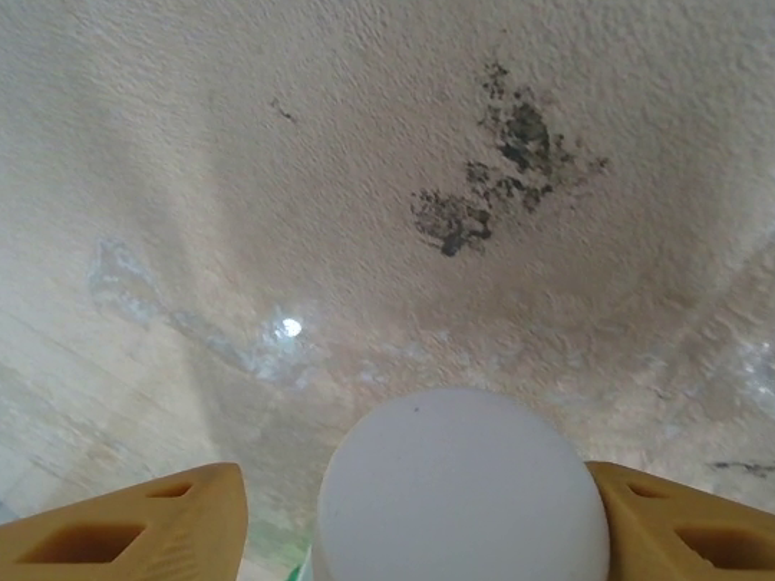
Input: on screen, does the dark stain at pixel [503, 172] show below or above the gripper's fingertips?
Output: above
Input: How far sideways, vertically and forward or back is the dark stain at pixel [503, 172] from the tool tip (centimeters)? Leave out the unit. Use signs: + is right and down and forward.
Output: 1.2, -5.2, 0.6
